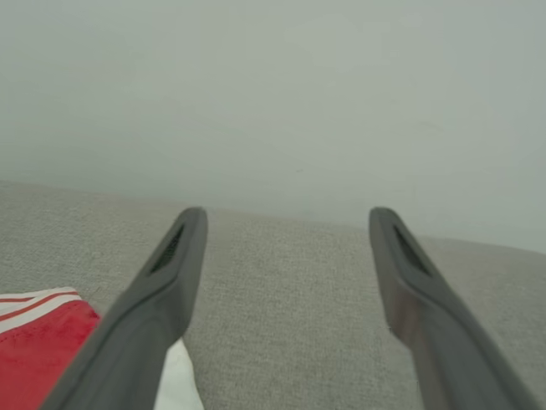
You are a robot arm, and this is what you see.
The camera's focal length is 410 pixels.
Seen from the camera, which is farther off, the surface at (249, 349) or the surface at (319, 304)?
The surface at (319, 304)
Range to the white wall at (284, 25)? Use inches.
19.8 inches
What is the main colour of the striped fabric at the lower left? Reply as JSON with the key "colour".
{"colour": "red"}
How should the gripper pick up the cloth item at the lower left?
Pinch a fold of the fabric between the fingers and lift it slowly so it doesn't slip or snag.
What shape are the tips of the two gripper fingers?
The tips of the gripper fingers are rounded.
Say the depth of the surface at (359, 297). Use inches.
12.2 inches
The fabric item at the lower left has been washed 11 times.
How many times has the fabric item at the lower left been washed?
It has been washed 11 times.
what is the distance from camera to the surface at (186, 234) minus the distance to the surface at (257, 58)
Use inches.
-16.9 inches
